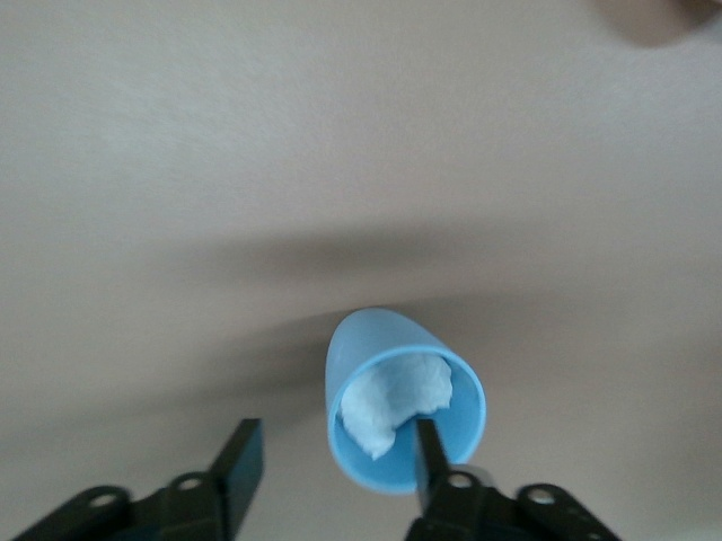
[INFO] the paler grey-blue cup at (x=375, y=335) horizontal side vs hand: right
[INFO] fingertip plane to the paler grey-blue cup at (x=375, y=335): 0.078 meters
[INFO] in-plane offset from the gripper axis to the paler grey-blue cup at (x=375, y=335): right 0.016 meters, up 0.023 meters
